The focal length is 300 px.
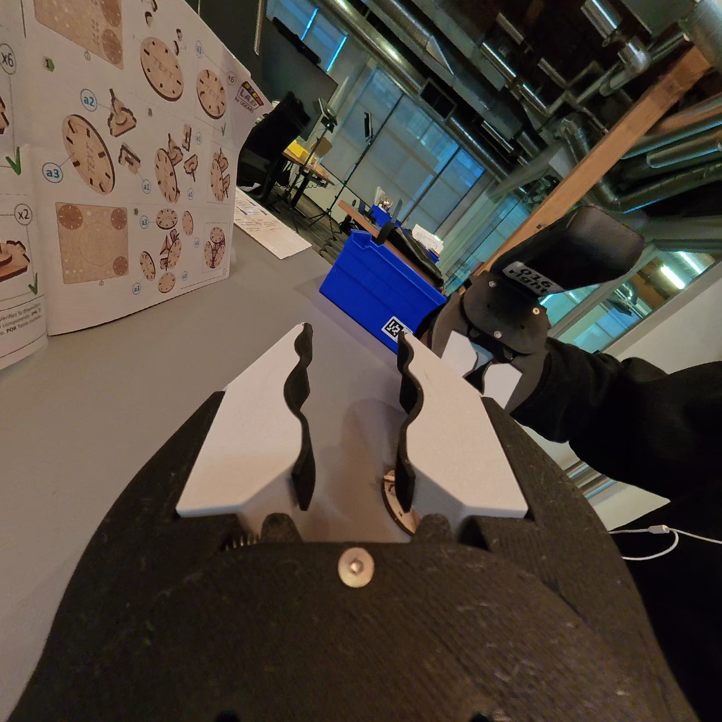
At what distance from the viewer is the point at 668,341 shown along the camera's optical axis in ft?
8.14

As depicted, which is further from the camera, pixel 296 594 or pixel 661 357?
pixel 661 357

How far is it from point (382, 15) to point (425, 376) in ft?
19.79

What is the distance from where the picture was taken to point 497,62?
11.041 ft

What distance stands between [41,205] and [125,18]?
0.09 meters

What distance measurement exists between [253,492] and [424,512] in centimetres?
4.1

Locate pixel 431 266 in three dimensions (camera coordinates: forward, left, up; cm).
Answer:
(163.8, -37.9, 51.1)

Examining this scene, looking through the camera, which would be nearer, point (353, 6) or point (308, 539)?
point (308, 539)

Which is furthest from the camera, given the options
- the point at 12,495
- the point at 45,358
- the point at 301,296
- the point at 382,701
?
the point at 301,296

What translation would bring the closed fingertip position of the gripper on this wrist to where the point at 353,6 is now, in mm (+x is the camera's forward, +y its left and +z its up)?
(4275, 107, 5172)

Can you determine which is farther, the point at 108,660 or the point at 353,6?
the point at 353,6

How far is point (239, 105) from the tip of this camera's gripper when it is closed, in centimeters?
22.4

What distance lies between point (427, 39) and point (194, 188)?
5.59m

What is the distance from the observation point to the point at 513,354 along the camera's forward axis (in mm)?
234

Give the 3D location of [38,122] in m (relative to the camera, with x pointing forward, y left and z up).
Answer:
(0.116, 0.123, 0.091)

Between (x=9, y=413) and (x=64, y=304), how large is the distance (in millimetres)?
58

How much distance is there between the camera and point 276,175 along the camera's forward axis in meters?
3.69

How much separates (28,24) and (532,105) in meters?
5.04

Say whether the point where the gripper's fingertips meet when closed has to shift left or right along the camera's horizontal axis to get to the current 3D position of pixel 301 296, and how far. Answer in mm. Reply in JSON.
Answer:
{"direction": "left", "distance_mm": 80}

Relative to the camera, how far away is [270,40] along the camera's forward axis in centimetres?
448.2

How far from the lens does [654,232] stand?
10.718 ft

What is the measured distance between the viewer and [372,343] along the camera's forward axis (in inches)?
17.78

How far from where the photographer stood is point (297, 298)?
393 millimetres

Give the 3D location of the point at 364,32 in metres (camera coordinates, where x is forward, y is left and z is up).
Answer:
(4.555, -0.059, 4.934)

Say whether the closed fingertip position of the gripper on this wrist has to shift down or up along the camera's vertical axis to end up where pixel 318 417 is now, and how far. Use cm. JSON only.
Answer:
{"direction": "down", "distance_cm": 6.0}

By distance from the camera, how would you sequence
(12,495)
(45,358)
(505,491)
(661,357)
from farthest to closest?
(661,357) → (45,358) → (12,495) → (505,491)

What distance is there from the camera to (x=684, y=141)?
2187mm
